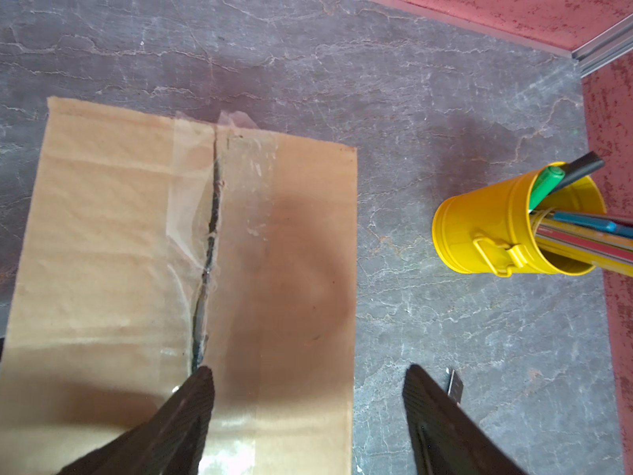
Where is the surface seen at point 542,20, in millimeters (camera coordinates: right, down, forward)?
(345, -312, 416)

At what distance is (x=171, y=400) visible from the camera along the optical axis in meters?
0.08

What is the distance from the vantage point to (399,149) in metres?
0.34

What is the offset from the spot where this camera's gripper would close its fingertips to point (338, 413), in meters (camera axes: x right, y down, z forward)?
(0.014, 0.022, 0.021)

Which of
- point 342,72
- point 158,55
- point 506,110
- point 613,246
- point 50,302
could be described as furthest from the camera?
point 506,110

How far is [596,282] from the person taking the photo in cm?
40.3

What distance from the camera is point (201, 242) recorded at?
10.8 centimetres

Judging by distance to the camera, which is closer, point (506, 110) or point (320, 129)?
point (320, 129)

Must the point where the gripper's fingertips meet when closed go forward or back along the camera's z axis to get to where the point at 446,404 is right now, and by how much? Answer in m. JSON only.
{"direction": "back", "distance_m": 0.018}

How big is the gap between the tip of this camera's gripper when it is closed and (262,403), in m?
0.03

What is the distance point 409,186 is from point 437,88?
13.9cm

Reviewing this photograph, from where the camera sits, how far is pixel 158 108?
0.856 ft

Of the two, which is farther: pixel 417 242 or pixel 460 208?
pixel 417 242

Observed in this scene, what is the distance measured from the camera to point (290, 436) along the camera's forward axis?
0.11m

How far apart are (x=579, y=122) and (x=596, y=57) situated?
123mm

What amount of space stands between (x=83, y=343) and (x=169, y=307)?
0.098 ft

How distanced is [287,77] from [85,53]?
0.20 metres

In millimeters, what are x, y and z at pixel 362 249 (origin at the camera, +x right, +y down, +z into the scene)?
(52, 12, 308)

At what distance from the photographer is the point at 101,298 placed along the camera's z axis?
96 millimetres

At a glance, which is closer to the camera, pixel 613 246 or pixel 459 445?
pixel 459 445

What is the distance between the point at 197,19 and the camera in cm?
28.1

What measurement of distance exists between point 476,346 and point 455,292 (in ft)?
0.21

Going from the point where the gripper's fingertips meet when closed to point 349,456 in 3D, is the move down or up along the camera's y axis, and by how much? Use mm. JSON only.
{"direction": "down", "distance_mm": 38}

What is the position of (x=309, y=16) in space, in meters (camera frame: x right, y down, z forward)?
(-0.009, -0.252, 0.319)

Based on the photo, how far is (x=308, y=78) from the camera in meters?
0.31

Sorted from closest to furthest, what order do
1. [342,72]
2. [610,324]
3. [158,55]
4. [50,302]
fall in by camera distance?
[50,302] → [158,55] → [342,72] → [610,324]

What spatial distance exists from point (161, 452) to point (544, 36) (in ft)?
2.18
